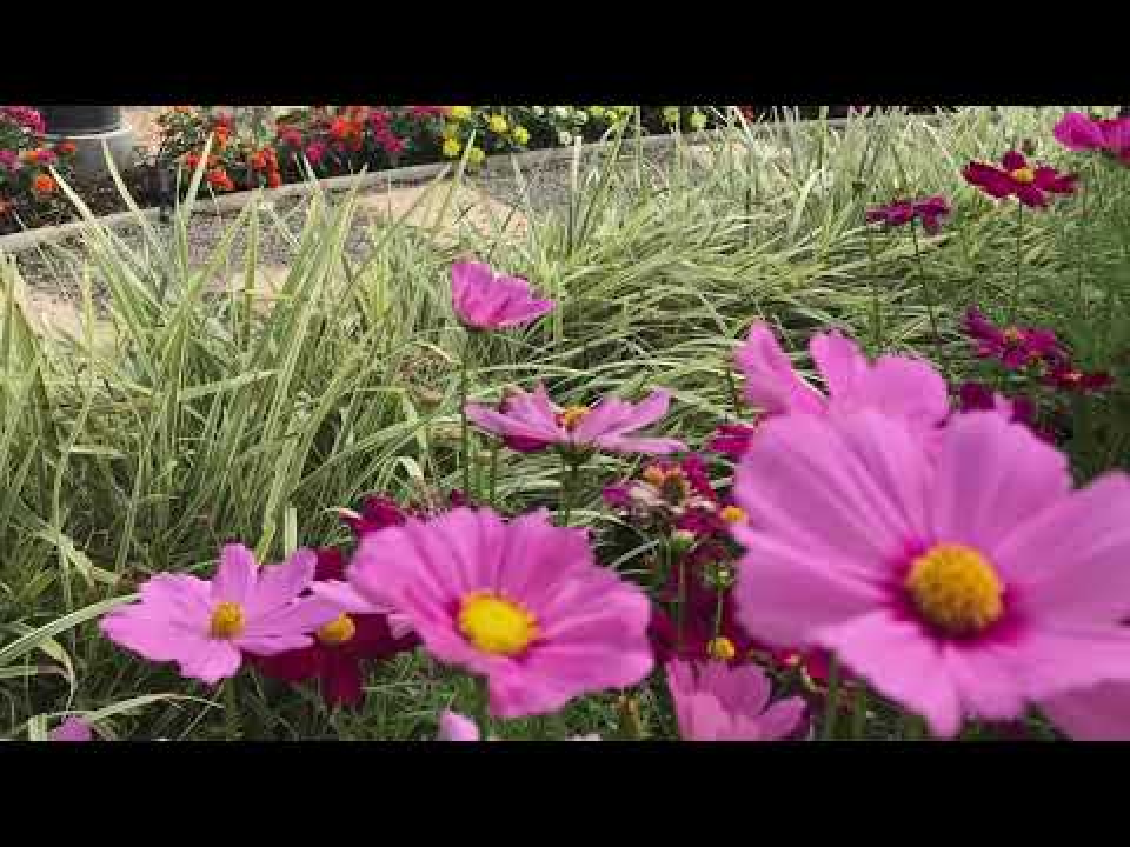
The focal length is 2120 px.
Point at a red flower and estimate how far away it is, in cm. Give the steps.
Position in the image: (337, 645)
Opposite edges: (302, 681), (363, 615)
Size in pixels = sqrt((363 - 302)^2 + (681 - 615)^2) = 90 px
Real size: about 2.6 cm
Depth = focal length * real size / size in pixels = 2120 * 2.6 / 90 = 61.2 cm
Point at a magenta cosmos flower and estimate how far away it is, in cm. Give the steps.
Position in the image: (512, 605)
Opposite edges: (361, 544), (650, 664)
Size in pixels = sqrt((650 - 361)^2 + (664 - 544)^2) = 313 px
Real size: about 7.0 cm
Depth = focal length * real size / size in pixels = 2120 * 7.0 / 313 = 47.4 cm
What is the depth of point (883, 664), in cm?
42.0
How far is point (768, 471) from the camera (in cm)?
44.3
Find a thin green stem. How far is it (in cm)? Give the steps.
Position in the image: (462, 412)
Opposite edges: (464, 495), (467, 332)
Size in pixels = sqrt((467 - 464)^2 + (495 - 332)^2) = 163 px
Real size: about 5.6 cm
Depth = focal length * real size / size in pixels = 2120 * 5.6 / 163 = 72.8 cm
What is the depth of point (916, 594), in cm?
44.6
